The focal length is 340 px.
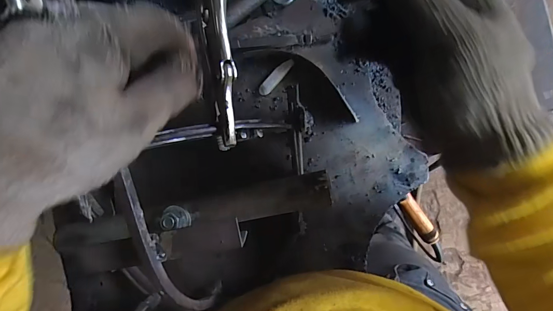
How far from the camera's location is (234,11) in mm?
337

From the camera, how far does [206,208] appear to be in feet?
1.077

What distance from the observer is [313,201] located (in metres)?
0.304

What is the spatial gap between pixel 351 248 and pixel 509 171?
7.10 inches

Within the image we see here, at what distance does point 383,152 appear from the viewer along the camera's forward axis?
0.334 meters

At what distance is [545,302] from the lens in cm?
21.8

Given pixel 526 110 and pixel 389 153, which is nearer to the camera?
pixel 526 110

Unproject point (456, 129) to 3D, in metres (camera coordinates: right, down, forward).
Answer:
(0.104, -0.015, 0.196)

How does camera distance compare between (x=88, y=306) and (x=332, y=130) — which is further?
(x=88, y=306)

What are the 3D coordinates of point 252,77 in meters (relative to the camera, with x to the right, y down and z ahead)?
(-0.026, -0.083, 0.360)

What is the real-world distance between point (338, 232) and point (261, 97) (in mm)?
162

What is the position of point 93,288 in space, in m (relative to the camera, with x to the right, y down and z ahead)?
(-0.212, 0.154, 0.391)

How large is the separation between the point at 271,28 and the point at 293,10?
29 mm

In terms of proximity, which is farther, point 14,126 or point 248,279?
point 248,279

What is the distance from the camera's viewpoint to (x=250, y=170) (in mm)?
357

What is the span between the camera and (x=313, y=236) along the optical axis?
34.8 centimetres

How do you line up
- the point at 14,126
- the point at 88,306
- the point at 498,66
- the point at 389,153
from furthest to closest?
1. the point at 88,306
2. the point at 389,153
3. the point at 498,66
4. the point at 14,126

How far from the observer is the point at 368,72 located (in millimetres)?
336

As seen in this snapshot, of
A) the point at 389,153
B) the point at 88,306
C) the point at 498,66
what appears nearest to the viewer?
the point at 498,66

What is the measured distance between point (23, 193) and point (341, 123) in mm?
270

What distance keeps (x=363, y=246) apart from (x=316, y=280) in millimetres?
76

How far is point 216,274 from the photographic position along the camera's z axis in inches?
14.54

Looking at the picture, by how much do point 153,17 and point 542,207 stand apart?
0.786 feet
